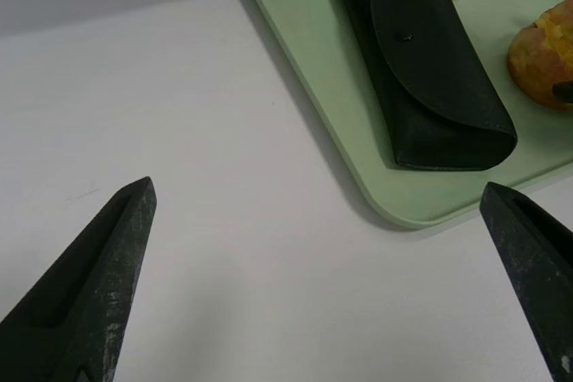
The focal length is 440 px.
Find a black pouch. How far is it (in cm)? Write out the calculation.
Pixel: (445, 113)
Edge pixels: (374, 88), (474, 50)
Size in the image = √((474 − 374)² + (88 − 50)²) = 107 px
Physical size ≈ 6.7 cm
Depth = focal length × physical size ÷ size in the image = 440 × 6.7 ÷ 107 = 27.6 cm
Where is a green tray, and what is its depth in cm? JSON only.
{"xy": [417, 196], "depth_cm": 27.2}
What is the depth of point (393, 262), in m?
0.255
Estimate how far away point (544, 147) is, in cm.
30.5
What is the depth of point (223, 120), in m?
0.278
